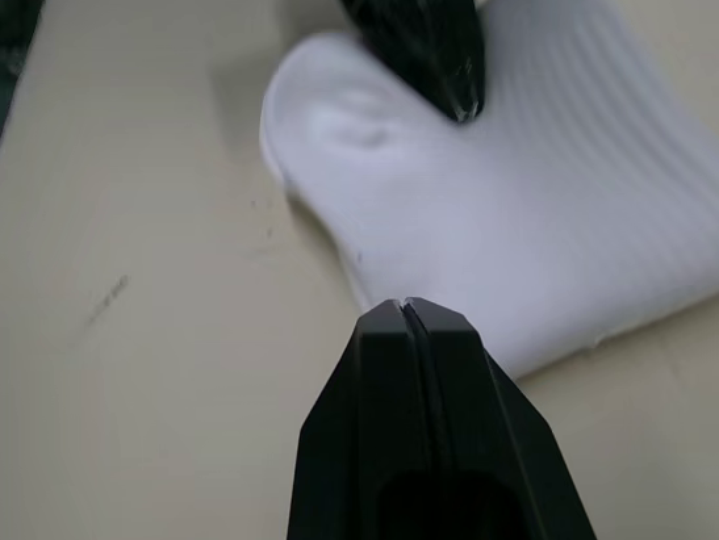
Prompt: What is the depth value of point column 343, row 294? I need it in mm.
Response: 125

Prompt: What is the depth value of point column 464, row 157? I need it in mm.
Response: 130

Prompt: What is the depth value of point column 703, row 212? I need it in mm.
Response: 110

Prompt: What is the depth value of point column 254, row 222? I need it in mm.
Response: 137

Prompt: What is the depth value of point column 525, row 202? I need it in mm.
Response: 121

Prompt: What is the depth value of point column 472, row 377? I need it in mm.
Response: 68

